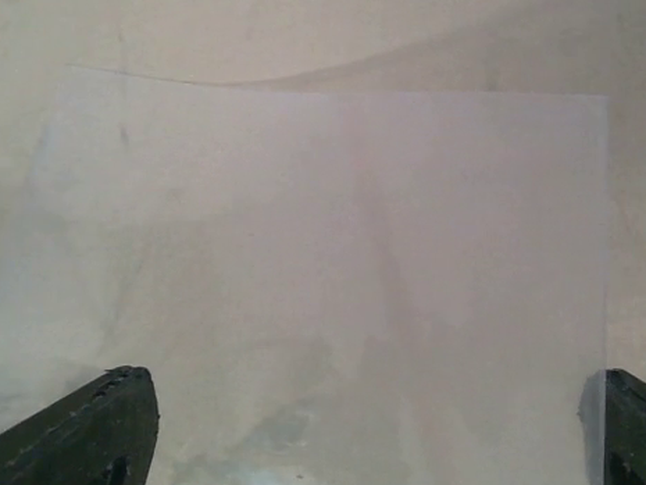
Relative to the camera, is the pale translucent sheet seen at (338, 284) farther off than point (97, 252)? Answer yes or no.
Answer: No.
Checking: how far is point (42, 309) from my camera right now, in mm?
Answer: The depth is 264 millimetres.
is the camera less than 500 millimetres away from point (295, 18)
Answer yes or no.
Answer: Yes.
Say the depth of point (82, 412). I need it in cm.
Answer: 8.3 centimetres from the camera.
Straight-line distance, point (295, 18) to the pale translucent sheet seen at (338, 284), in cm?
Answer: About 11.6 centimetres apart.
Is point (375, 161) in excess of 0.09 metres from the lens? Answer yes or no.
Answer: Yes.
